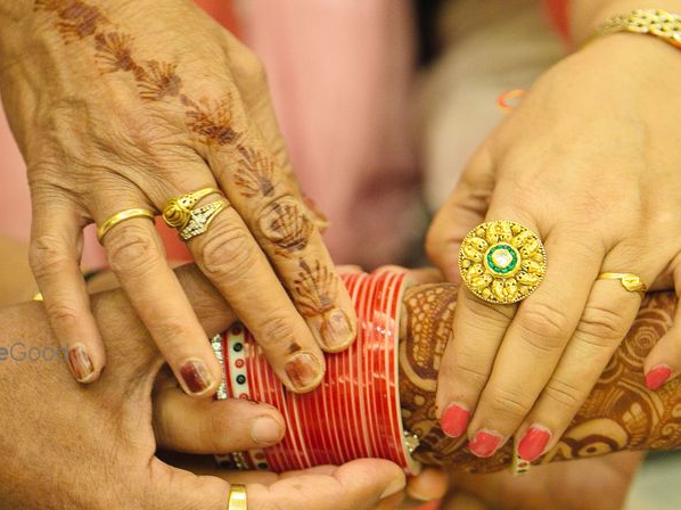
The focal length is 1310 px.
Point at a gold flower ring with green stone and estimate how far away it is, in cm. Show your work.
Pixel: (502, 262)
Opposite edges: (459, 256), (546, 266)
Apparent size = √((546 − 459)² + (266 − 256)²) = 88 px
Real size ≈ 2.9 cm
Depth = focal length × real size / apparent size = 1310 × 2.9 / 88 = 43.2 cm
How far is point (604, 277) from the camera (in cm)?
44.0
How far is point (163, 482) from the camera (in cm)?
44.4
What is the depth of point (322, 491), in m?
0.447
